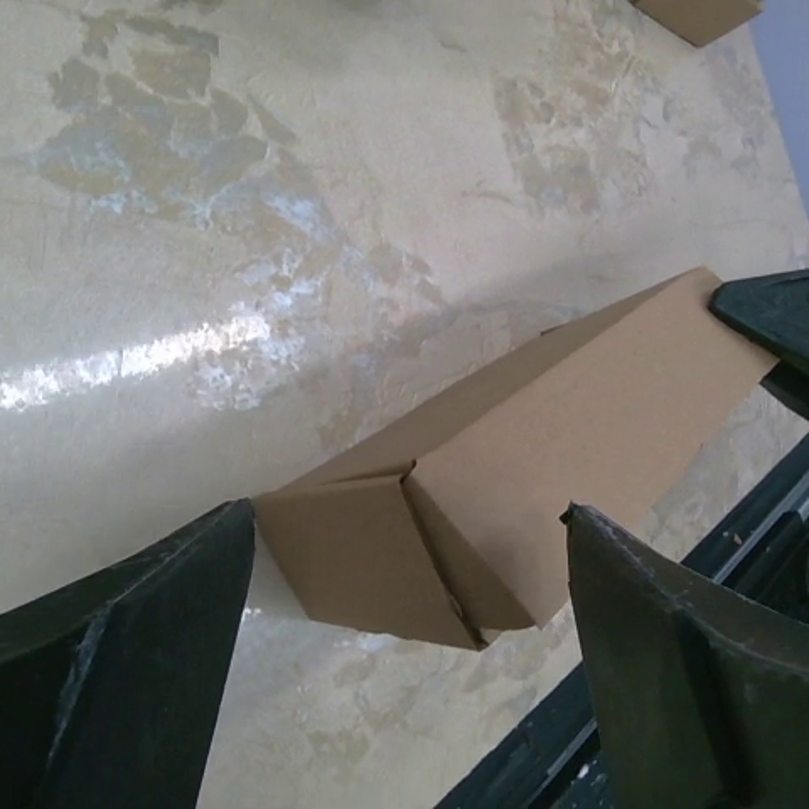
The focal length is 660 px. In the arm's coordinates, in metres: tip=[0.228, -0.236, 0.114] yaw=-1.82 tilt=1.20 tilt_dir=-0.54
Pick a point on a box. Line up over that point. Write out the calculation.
Box: at (423, 535)
Where the gripper would land: (240, 540)
Gap right in the picture ≈ 0.012 m
Gap up in the picture ≈ -0.002 m
Picture right, in the arm's axes = (cos(yaw), sin(yaw)) = (cos(-1.82), sin(-1.82)) = (-0.247, -0.969)
Picture up, in the arm's axes = (-sin(yaw), cos(yaw)) = (0.969, -0.247)
Move = gap right * picture right + gap up * picture up = 0.012 * (-0.247, -0.969) + (-0.002) * (0.969, -0.247) = (-0.005, -0.011) m
Target = tip + move = (0.228, -0.236) + (-0.005, -0.011) = (0.223, -0.247) m
Length of the move = sqrt((-0.005)^2 + (-0.011)^2) = 0.012 m
Lined up before moving (within 0.02 m)? 0.012 < 0.02, so yes
